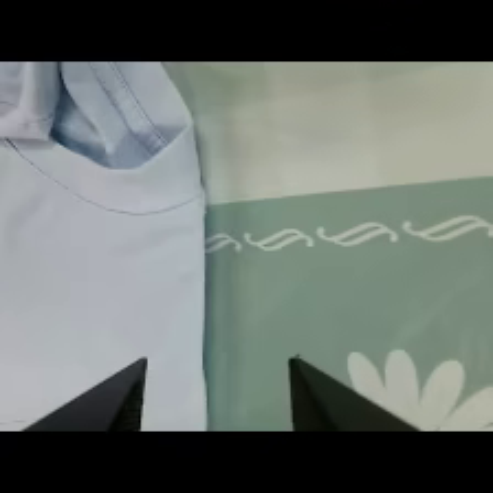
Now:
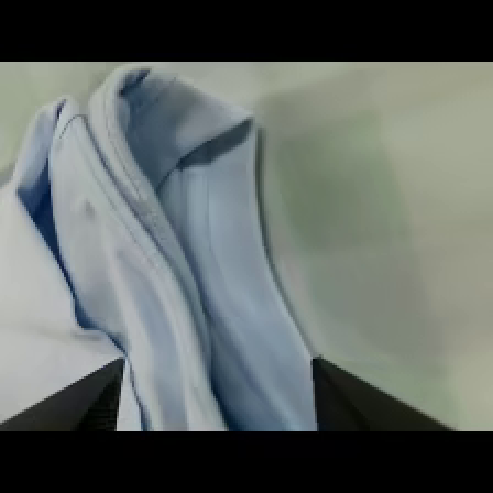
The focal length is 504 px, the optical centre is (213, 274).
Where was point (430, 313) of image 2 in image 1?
out of view
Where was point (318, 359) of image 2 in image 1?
on the gripper
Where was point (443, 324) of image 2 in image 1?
out of view
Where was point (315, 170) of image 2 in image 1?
out of view
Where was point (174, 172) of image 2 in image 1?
out of view
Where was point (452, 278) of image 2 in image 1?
out of view
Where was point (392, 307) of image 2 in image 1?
out of view
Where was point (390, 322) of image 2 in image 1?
out of view
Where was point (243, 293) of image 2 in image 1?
out of view
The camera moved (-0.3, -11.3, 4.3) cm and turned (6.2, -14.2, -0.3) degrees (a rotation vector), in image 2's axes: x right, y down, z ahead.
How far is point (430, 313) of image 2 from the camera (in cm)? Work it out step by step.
In image 1: out of view, so can't triangulate
Depth ~ 15.8 cm
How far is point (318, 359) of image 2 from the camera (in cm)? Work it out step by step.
In image 1: it moves with the camera, so can't triangulate
Depth ~ 19.3 cm
